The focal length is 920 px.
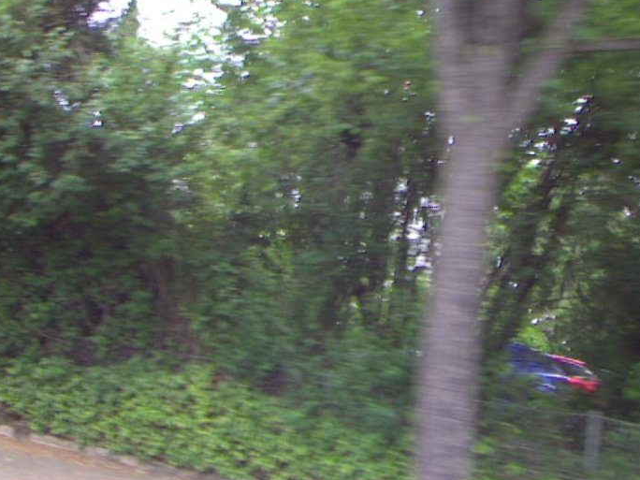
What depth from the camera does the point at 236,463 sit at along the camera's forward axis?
8381 mm

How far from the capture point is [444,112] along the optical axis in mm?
4328

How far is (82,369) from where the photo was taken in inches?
378

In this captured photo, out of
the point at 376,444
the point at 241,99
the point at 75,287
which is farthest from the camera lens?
the point at 75,287

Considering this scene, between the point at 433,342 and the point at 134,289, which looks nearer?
the point at 433,342

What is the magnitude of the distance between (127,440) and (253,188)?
2716 mm

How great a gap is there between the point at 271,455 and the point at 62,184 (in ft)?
9.77

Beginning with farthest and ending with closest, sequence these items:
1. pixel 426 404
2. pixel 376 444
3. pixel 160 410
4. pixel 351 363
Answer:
pixel 160 410, pixel 351 363, pixel 376 444, pixel 426 404

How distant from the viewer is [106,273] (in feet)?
31.1

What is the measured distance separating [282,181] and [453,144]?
4.85 m

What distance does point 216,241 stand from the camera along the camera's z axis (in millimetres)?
9357

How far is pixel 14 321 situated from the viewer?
9978 millimetres

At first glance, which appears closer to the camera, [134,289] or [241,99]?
[241,99]

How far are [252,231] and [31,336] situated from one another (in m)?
2.74

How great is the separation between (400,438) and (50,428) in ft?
13.3

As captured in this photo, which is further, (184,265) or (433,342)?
(184,265)

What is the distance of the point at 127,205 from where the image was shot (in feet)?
28.5

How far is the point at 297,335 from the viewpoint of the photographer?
8.52 m

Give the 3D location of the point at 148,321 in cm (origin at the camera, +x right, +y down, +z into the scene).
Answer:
(-174, 79, 921)

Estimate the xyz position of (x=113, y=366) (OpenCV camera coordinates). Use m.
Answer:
(-2.14, 1.25, 9.37)

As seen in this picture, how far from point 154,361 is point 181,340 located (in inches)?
13.0

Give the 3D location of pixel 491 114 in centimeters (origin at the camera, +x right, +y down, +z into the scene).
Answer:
(77, -54, 429)

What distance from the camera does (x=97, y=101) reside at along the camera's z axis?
8.83 m
